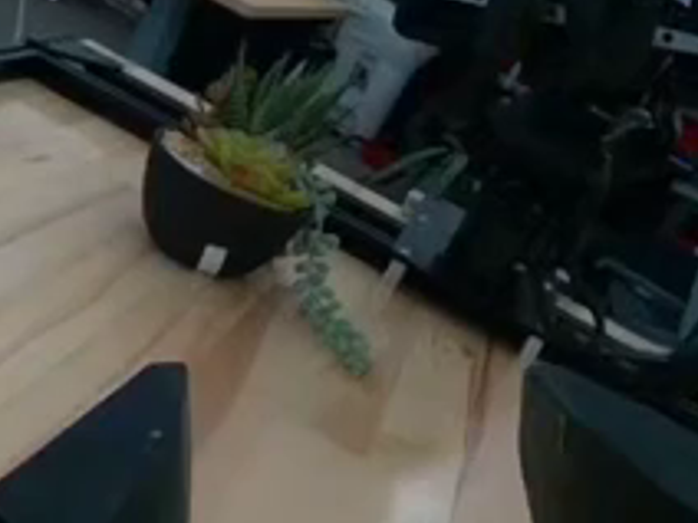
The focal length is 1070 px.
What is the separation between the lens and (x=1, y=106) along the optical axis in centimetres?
71.1

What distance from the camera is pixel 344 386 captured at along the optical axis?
0.58 metres

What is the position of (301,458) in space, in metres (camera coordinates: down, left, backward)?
(0.090, 0.023, -0.489)

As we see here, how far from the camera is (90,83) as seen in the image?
0.81m

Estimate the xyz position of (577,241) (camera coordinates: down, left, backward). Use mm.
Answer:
(-14, -162, -780)

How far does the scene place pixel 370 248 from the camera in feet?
2.61

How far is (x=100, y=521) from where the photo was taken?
7.0 centimetres

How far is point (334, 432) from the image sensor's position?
20.79 inches

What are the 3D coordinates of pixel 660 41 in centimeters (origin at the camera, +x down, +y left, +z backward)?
(-11.5, -16.1, -56.8)

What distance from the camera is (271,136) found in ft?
2.08

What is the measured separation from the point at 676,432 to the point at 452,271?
69.5 centimetres

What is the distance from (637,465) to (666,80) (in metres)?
0.53

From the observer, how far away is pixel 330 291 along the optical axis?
0.64 meters

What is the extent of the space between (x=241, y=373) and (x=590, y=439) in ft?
1.48

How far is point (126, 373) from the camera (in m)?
0.48

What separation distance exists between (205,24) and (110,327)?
1.85m

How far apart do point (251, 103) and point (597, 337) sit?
13.09 inches
